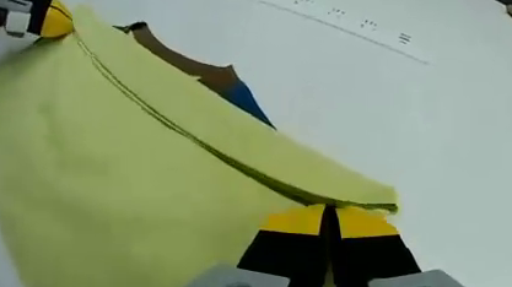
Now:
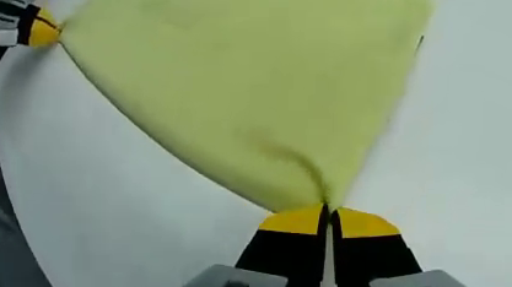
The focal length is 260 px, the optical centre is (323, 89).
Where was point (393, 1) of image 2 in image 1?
hidden
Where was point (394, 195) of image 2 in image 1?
out of view
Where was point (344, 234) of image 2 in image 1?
on the gripper
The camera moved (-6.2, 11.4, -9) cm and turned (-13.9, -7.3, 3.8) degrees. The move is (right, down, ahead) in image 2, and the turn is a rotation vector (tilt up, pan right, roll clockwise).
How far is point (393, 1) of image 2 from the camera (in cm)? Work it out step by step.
In image 1: hidden, so can't triangulate
Estimated depth ≈ 20.5 cm
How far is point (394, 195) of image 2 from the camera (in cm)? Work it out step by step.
In image 1: out of view, so can't triangulate
Estimated depth ≈ 12.7 cm
